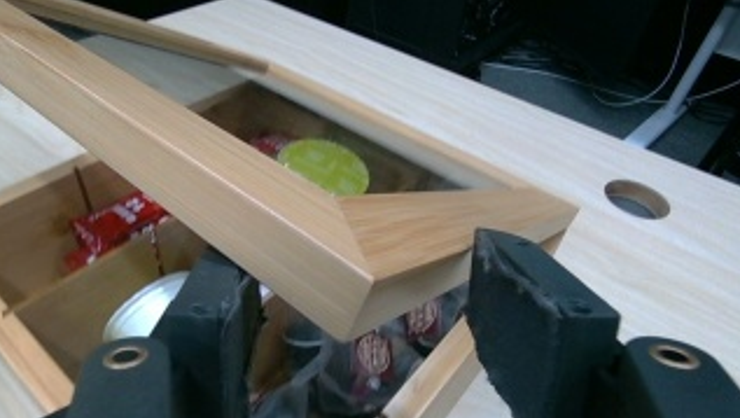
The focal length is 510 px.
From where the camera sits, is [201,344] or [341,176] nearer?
[201,344]

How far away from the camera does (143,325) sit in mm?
219

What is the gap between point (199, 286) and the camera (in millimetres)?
77

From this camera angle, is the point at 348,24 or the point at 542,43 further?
the point at 542,43

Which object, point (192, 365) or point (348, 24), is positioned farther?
point (348, 24)

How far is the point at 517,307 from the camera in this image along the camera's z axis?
8.2 centimetres

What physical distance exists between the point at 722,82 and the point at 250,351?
222.7 centimetres

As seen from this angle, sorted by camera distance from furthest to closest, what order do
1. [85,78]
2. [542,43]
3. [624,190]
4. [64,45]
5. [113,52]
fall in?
1. [542,43]
2. [624,190]
3. [113,52]
4. [64,45]
5. [85,78]

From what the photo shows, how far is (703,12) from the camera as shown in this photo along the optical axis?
180.4cm

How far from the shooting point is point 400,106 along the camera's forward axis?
0.505 m

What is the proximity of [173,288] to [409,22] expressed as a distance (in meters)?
1.764

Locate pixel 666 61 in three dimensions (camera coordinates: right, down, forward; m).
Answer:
(1.054, -0.523, 1.945)

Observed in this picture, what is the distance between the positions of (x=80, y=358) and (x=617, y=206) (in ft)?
1.291

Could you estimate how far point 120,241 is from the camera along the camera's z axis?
257 mm

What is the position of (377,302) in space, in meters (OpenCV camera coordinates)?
(0.001, 0.016, 0.084)

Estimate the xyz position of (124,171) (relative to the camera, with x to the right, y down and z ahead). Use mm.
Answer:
(-53, -8, 105)

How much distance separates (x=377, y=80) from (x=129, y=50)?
32.5 centimetres

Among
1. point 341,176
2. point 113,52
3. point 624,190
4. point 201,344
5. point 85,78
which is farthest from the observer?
point 624,190

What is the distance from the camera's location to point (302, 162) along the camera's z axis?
28.7cm

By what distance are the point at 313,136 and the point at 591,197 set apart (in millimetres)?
244

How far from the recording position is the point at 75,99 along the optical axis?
0.110 m

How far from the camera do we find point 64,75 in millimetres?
111

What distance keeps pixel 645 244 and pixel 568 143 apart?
0.132 metres
